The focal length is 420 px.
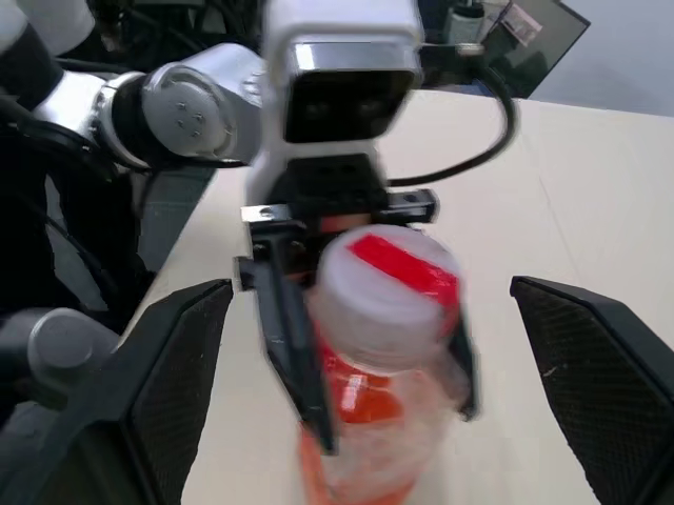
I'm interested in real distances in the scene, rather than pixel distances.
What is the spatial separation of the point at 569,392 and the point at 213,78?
250 millimetres

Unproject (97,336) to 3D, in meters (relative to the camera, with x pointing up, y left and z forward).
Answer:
(-0.089, 0.254, 0.446)

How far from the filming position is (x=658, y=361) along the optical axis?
63mm

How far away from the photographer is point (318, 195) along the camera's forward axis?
15.5 cm

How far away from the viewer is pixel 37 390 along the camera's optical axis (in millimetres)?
406

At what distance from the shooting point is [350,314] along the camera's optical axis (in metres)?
0.103

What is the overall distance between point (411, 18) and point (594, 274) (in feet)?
1.218

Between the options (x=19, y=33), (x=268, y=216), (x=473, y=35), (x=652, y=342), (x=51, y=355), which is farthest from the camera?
(x=473, y=35)

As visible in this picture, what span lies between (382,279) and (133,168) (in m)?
0.270

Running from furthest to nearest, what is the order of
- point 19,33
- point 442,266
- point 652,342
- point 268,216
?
point 19,33 → point 268,216 → point 442,266 → point 652,342

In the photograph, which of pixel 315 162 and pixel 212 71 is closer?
pixel 315 162

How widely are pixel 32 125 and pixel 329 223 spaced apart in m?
0.253

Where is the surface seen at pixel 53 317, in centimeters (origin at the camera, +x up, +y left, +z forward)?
(-6.5, 28.7, 42.3)

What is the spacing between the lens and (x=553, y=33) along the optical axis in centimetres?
86.0

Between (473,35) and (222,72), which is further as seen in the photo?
(473,35)

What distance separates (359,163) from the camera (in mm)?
171

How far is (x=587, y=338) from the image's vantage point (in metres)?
0.076

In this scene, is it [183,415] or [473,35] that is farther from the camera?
[473,35]

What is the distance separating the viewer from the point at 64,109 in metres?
0.286

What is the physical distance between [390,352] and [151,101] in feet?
0.798

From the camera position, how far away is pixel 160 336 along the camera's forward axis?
0.070 m

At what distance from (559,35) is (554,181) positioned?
1.755 ft

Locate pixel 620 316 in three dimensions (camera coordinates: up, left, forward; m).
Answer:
(-0.011, -0.052, 0.074)
